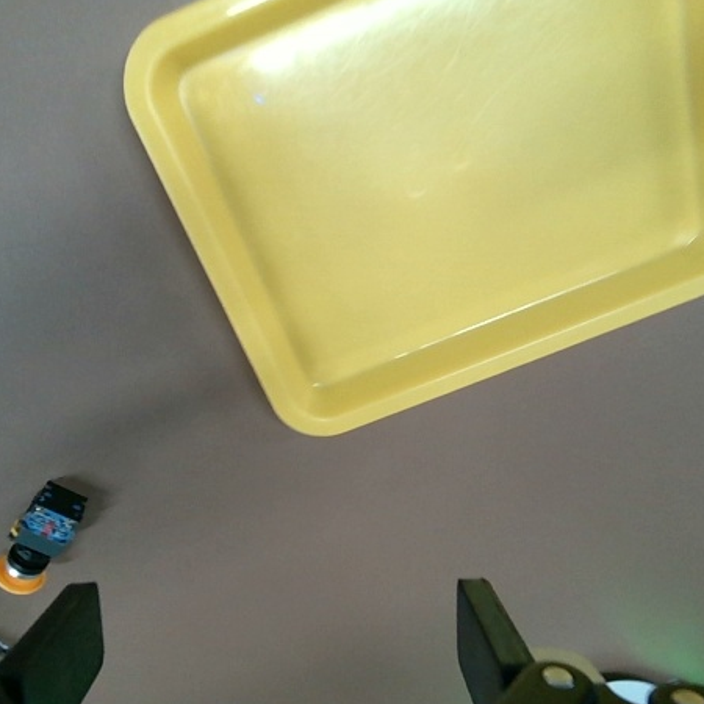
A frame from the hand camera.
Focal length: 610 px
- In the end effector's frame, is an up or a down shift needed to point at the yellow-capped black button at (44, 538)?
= down
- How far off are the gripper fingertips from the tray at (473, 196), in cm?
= 29.4
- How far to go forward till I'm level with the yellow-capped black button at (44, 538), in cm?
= 26.0
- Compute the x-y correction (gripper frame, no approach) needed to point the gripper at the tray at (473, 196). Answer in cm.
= right by 10.9, then up by 14.4
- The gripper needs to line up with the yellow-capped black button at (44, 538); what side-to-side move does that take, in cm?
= left by 18.4
